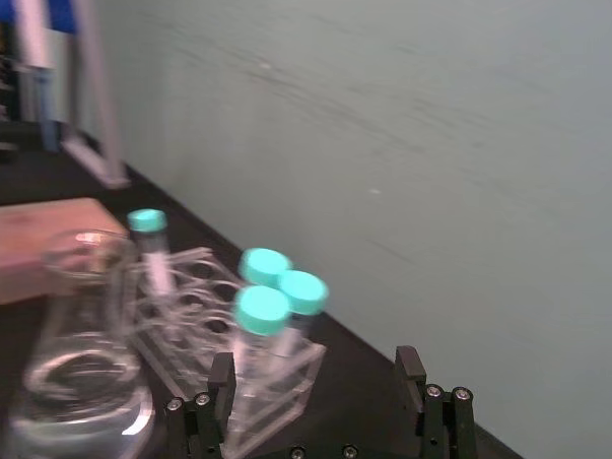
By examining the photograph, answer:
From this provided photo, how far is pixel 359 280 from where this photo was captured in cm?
77.0

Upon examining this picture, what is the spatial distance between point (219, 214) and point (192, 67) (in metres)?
0.35

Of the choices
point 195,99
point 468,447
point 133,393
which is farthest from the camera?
point 195,99

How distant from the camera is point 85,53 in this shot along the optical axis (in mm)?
516

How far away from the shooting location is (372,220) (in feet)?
2.36

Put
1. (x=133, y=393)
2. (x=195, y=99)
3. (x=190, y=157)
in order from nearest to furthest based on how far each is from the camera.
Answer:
(x=133, y=393) < (x=195, y=99) < (x=190, y=157)

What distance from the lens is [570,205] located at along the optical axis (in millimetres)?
522

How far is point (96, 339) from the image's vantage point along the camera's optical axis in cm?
22.5

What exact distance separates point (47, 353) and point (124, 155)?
111.4cm

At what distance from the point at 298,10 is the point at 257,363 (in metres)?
0.66

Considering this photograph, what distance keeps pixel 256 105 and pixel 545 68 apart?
1.713 feet

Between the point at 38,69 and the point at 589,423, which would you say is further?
the point at 589,423

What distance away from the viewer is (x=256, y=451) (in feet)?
0.98

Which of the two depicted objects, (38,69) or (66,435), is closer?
(66,435)

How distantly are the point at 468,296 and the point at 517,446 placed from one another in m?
0.26

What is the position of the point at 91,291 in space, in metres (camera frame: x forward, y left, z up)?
(0.202, 0.110, -0.032)

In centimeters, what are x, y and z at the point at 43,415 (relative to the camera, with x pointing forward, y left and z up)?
(22.3, 14.9, -10.5)

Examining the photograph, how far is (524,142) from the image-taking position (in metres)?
0.54

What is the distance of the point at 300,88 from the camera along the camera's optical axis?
750 mm

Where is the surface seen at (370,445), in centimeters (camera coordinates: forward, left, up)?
(33.0, -5.3, -17.8)

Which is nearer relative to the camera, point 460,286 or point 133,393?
point 133,393

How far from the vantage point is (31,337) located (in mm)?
328

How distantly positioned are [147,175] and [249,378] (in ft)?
3.33
